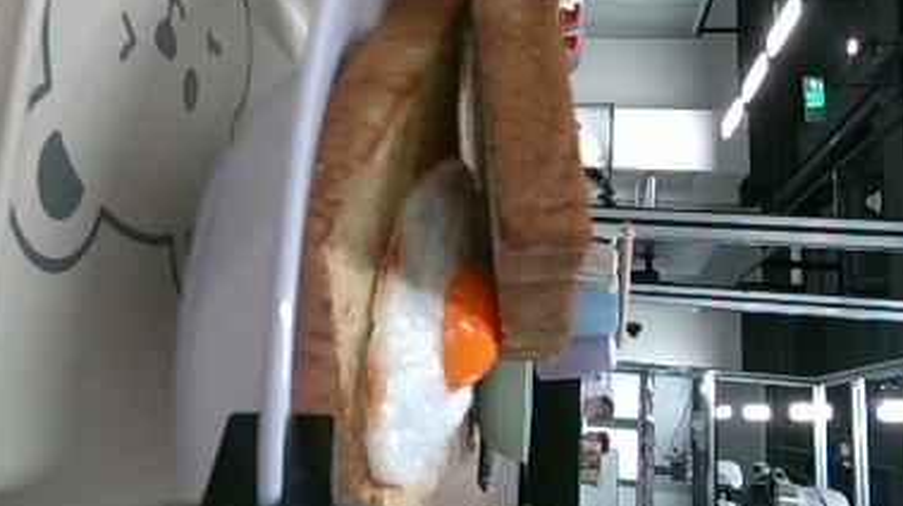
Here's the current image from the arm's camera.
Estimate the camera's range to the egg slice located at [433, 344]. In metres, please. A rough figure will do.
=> 0.20 metres
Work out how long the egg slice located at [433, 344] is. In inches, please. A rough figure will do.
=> 3 inches
